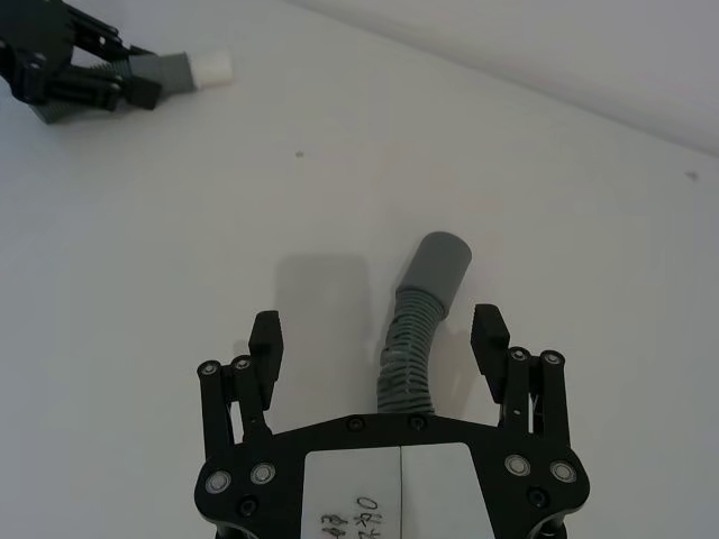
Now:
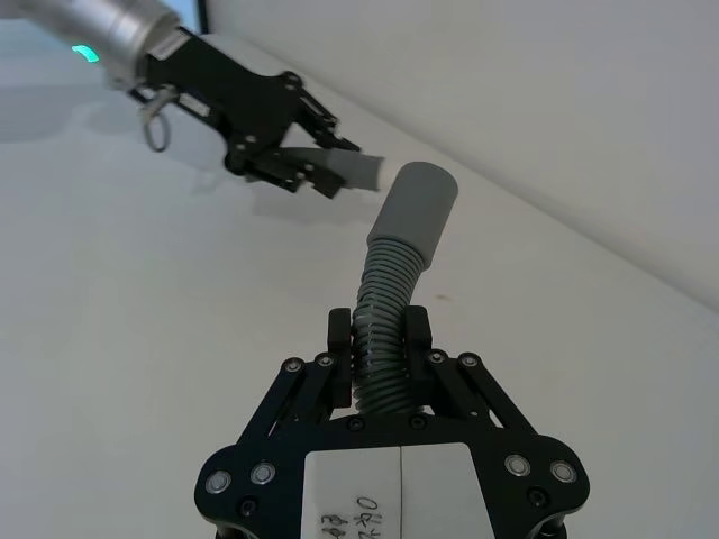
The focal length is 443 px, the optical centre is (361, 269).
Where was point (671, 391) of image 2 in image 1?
[539, 188]
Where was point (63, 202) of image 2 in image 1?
out of view
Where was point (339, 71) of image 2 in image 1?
out of view
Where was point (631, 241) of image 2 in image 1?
[486, 48]
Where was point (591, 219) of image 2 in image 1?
[442, 32]
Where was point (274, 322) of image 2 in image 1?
[100, 224]
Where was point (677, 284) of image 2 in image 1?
[535, 85]
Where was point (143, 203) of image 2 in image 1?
out of view
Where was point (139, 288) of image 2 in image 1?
out of view
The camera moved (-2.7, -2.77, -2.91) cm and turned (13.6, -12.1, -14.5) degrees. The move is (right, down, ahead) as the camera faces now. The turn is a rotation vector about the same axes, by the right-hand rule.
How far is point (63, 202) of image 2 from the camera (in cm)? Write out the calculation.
In image 1: out of view, so can't triangulate
Estimated depth: about 34.2 cm
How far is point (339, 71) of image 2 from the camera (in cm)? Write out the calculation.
In image 1: out of view, so can't triangulate
Estimated depth: about 50.8 cm
